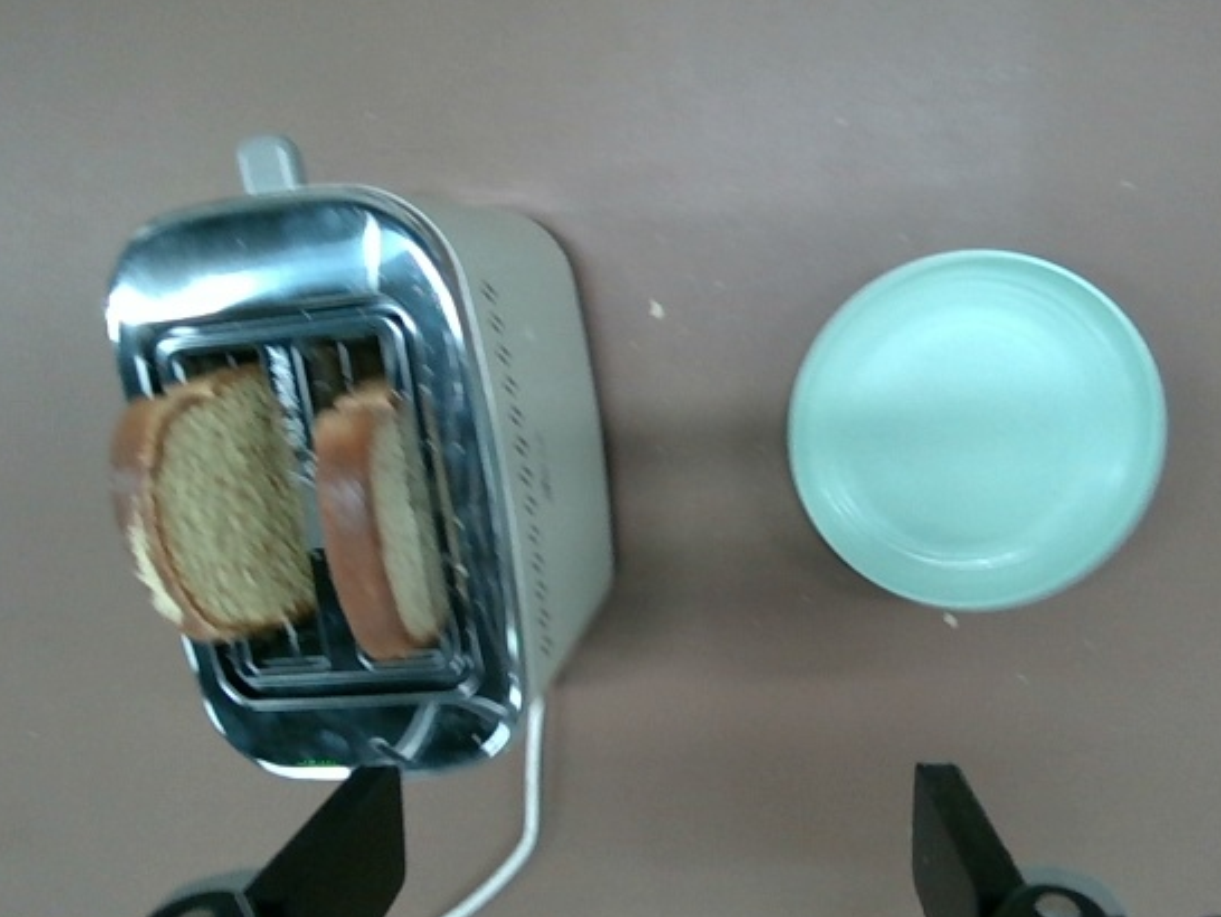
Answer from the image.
Would you say the smooth mint-green plate is wider than 40 cm?
no
Which is nearest the camera out of the toaster and the smooth mint-green plate?
the toaster
